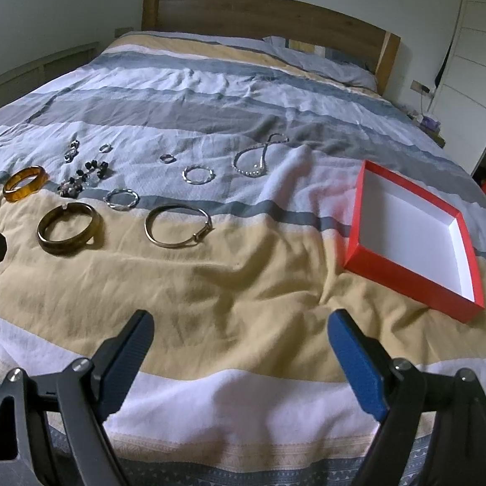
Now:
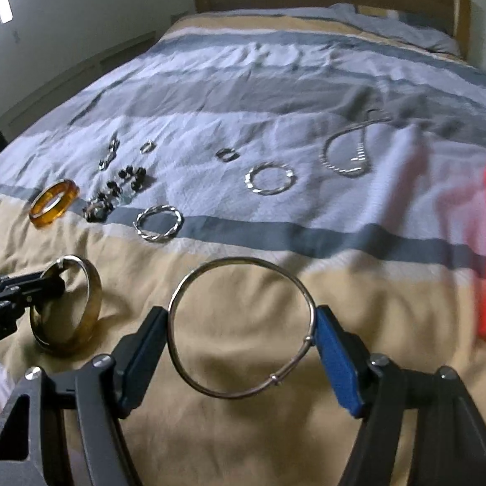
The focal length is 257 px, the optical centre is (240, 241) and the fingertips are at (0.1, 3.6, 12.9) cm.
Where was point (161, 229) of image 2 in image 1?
[124, 203]
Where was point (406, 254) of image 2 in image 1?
[288, 219]
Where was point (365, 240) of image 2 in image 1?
[261, 209]
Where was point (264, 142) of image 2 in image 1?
[193, 152]
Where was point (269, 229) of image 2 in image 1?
[198, 204]
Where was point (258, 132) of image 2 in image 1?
[189, 145]
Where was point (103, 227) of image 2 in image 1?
[77, 201]
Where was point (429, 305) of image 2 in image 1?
[302, 245]
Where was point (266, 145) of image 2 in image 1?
[195, 154]
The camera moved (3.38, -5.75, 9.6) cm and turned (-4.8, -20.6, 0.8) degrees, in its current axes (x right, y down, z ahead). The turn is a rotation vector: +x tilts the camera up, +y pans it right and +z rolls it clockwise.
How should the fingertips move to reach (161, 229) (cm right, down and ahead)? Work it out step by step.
Same point in image 1: (124, 203)
Lens distortion: too large to triangulate
Estimated depth ≈ 20.0 cm
Right of the camera ≈ -6.4 cm
Down from the camera ≈ -0.9 cm
Offset = (right, down, depth) - fingertips = (-6.4, -0.9, 20.0) - (0.1, 3.6, 12.9) = (-6.5, -4.5, 7.1) cm
Between the fingers? no
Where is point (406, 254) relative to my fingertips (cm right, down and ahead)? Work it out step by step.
Same point in image 1: (288, 219)
Lens distortion: large, but it mostly cancels out here
Without the rotation = (288, 219) rotated by (4.8, 20.6, -0.8) degrees = (396, 190)
Shift in y = 190 - 254 = -64 px
Pixels from centre = 190 - 241 = -51 px
Depth = (focal length * move down - pixels from centre * move ahead) / shift = (257 * (-5.75) - (-51) * 9.6) / (-64) = (-1477.75 - (-489.6)) / (-64) = -988.15 / (-64) = 15.4 cm
Right of the camera ≈ 11.7 cm
Down from the camera ≈ 0.9 cm
Offset = (right, down, depth) - fingertips = (11.7, 0.9, 15.4) - (0.1, 3.6, 12.9) = (11.6, -2.7, 2.5) cm
Between the fingers? no
